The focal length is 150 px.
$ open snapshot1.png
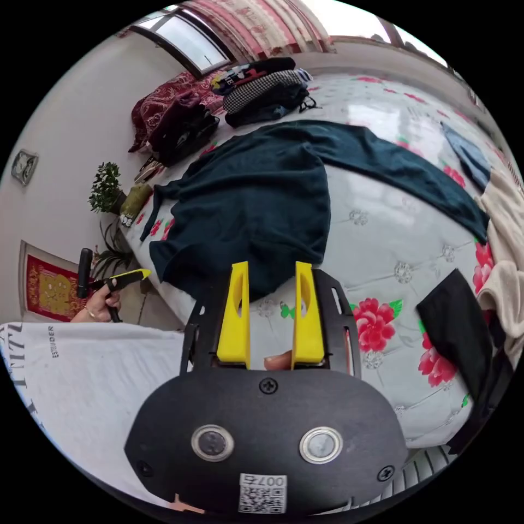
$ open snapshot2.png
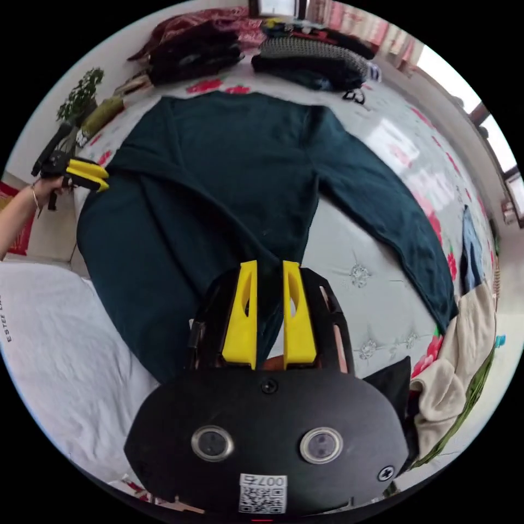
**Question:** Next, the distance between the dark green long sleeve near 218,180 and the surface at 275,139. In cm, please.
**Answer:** 16.6 cm.

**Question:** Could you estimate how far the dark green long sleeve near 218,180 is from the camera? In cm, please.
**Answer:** 24.2 cm.

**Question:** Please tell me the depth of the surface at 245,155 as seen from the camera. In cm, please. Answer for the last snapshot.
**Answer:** 25.1 cm.

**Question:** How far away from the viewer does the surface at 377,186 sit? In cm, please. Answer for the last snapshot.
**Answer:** 26.8 cm.

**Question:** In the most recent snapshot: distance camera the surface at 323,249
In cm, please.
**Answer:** 25.9 cm.

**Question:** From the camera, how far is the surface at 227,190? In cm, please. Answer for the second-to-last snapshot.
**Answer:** 48.5 cm.

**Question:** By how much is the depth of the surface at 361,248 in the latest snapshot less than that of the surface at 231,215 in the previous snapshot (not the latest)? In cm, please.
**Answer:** 17.3 cm.

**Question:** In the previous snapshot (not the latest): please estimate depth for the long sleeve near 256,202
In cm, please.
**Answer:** 41.0 cm.

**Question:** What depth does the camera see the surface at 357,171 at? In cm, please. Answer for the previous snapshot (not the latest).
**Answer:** 32.6 cm.

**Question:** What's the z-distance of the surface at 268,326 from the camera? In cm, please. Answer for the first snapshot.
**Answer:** 31.0 cm.

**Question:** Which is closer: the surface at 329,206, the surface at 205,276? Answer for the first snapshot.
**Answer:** The surface at 329,206.

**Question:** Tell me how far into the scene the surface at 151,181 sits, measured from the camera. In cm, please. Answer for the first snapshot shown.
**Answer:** 115.9 cm.

